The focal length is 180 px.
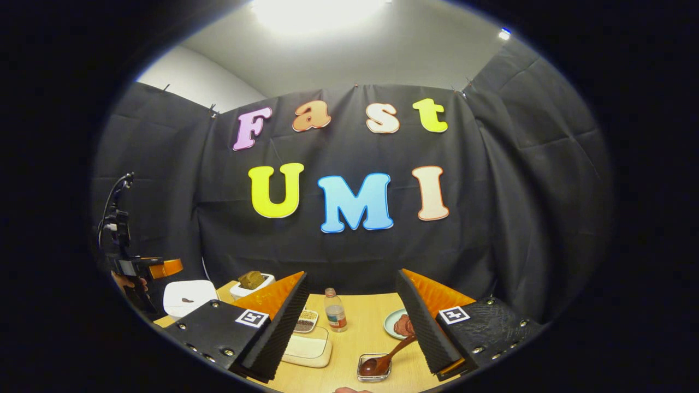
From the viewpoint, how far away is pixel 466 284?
2.366 ft

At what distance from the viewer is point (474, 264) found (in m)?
0.740

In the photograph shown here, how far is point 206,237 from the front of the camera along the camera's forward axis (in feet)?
2.504

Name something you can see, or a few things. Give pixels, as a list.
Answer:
- spoon [385, 360]

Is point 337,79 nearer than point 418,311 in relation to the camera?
No

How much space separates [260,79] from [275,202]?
2.187 m

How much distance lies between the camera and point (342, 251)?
86.1cm

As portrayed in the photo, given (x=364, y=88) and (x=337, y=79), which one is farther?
(x=337, y=79)

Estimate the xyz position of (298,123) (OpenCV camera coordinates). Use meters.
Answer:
(-0.315, -0.514, 0.935)

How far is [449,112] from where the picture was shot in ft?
3.082

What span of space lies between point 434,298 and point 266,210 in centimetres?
93.6

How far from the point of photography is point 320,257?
86.3cm

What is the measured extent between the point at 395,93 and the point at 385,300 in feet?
4.587

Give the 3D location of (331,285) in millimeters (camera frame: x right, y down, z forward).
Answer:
(-107, 524, 844)

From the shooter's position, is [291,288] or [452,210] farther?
[452,210]

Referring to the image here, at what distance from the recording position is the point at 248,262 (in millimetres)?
840

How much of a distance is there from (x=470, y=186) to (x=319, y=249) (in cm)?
91.4

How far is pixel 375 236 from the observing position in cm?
85.8
